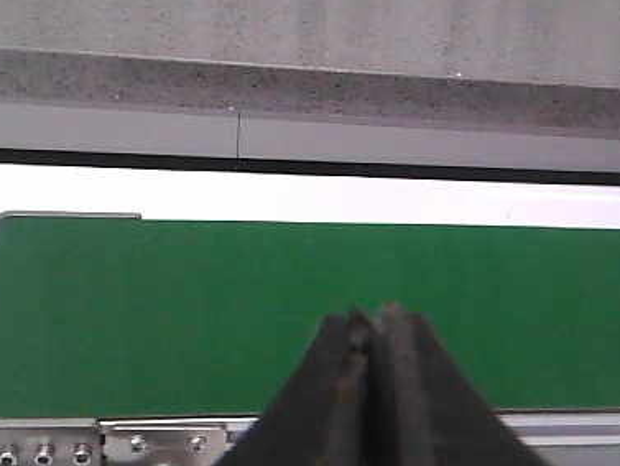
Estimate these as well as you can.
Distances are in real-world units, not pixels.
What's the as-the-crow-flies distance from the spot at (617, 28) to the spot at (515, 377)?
~0.495 m
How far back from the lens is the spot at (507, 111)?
~0.636 m
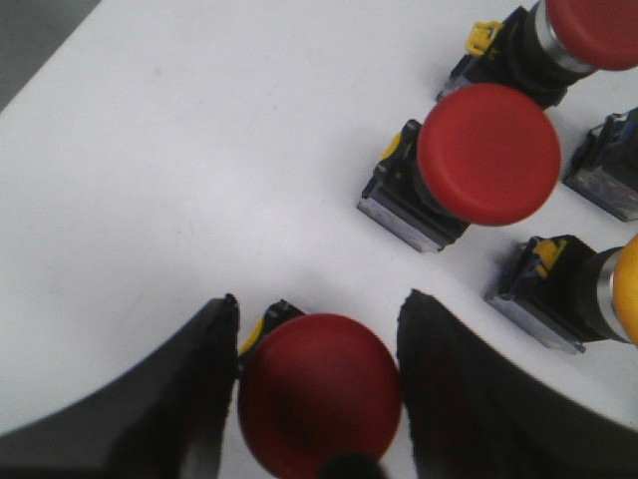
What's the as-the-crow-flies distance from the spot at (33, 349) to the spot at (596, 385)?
~0.216 m
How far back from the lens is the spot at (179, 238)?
~0.187 m
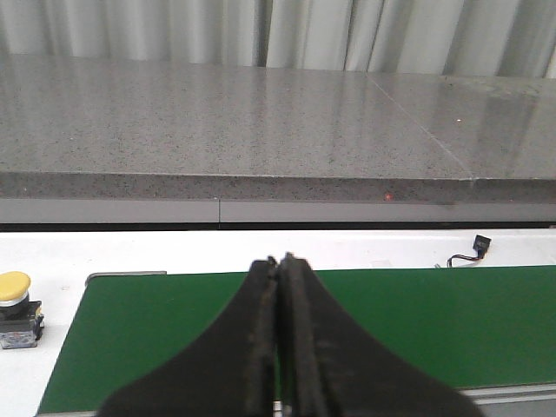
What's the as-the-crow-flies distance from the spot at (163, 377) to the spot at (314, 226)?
~0.603 m
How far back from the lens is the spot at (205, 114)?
~0.795 m
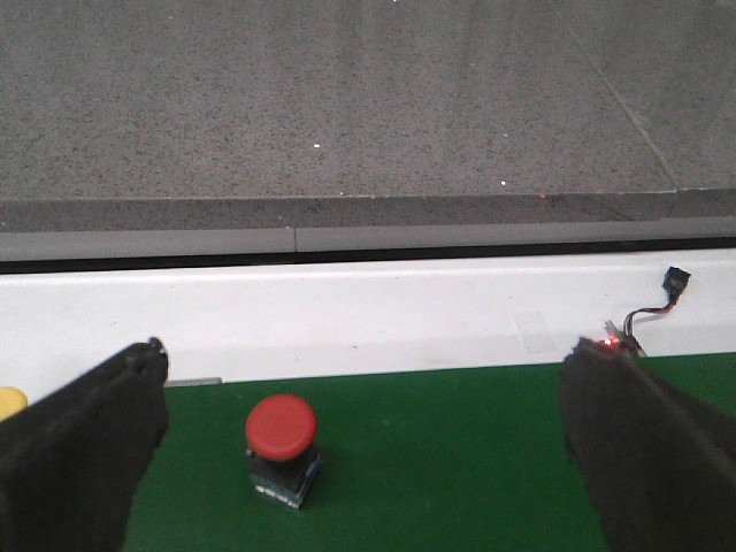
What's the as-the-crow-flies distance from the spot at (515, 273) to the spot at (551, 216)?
~0.070 m
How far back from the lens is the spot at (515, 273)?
~0.588 m
